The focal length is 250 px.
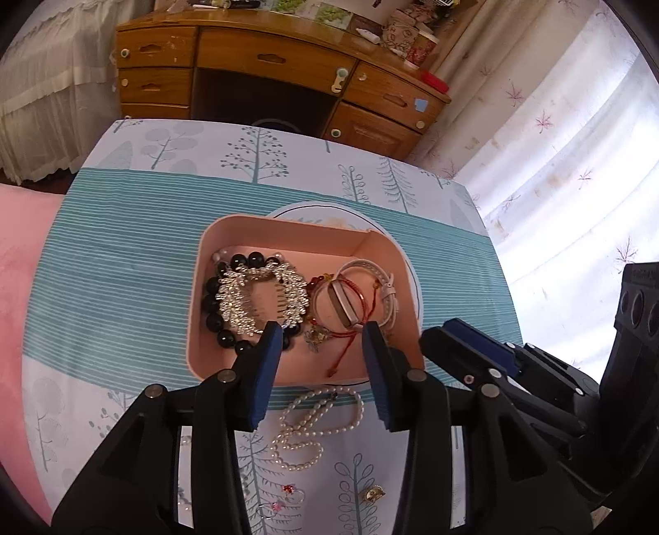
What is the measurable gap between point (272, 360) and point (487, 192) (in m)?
0.705

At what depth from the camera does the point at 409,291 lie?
214 millimetres

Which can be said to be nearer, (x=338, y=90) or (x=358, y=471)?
(x=358, y=471)

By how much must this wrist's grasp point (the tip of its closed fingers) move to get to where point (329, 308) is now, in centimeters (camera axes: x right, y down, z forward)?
(0.6, 0.9, 9.7)

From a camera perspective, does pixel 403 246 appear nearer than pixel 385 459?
No

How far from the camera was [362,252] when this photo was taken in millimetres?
257

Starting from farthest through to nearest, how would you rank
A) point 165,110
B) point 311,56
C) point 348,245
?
point 165,110
point 311,56
point 348,245

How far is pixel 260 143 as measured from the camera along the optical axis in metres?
0.309

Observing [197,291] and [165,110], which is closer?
[197,291]

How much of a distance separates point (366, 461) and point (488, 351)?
0.486ft

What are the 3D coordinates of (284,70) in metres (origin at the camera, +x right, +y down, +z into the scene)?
(-0.117, -0.572, 0.610)

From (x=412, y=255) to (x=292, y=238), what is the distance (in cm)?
16.2

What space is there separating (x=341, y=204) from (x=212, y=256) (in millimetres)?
168

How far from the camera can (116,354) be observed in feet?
0.467

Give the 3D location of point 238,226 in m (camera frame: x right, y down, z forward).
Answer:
(-0.070, -0.027, 0.199)

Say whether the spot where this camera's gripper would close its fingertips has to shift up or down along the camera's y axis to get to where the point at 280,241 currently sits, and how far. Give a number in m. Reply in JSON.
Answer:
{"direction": "up", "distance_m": 0.051}

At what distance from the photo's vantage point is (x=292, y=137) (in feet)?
1.106

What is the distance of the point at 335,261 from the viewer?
10.10 inches

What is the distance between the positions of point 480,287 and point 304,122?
758 mm

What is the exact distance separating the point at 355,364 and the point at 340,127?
81.5cm

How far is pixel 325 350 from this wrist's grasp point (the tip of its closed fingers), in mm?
90

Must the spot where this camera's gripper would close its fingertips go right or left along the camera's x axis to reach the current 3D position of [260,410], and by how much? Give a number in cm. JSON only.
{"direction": "left", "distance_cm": 2.1}

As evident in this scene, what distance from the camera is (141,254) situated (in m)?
0.188

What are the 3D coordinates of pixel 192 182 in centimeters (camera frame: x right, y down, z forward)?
(-14.3, -8.4, 24.3)

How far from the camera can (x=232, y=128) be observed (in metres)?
0.306

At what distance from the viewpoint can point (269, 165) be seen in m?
0.291

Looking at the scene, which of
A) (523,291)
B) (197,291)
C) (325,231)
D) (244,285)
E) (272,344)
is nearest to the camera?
(272,344)
